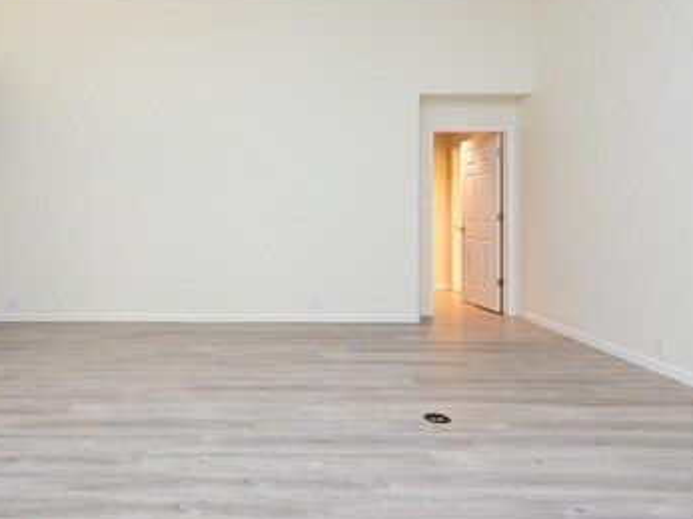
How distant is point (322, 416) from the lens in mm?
3474

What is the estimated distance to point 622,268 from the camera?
5170mm

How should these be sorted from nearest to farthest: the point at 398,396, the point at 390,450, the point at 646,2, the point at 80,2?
the point at 390,450 < the point at 398,396 < the point at 646,2 < the point at 80,2

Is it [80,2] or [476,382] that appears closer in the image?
[476,382]

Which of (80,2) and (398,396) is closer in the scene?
(398,396)

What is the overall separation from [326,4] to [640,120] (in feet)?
10.1

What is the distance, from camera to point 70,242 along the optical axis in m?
5.79

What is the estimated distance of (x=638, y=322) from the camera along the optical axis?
5.01 metres

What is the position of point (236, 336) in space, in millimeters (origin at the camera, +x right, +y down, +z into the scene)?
(-1033, 698, 5482)

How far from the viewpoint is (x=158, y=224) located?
5957mm

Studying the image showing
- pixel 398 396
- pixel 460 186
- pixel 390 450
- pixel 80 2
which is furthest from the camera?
pixel 460 186

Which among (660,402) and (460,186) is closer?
(660,402)

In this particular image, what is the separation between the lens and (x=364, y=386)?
4.10m

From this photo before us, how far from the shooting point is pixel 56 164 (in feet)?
18.7

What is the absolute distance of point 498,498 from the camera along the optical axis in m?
2.62

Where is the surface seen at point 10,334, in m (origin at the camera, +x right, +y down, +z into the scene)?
(-3.12, 0.71, 5.19)

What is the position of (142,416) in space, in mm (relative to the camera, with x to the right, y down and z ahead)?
(-1153, 877, 3296)

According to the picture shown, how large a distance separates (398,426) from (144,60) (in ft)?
14.6

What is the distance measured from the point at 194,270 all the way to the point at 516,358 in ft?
10.2

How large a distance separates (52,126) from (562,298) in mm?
5275

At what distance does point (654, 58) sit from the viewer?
469 centimetres

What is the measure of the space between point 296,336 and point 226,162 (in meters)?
1.92

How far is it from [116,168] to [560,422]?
4518 millimetres
